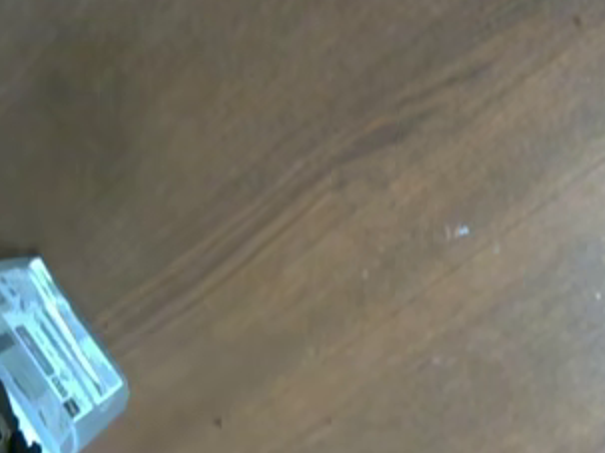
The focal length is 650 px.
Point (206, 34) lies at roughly 366 mm from the camera.
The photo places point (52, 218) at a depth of 403 mm.
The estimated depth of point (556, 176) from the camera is 332 mm.
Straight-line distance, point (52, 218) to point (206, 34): 148 mm.
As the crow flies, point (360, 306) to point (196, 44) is 175 mm.
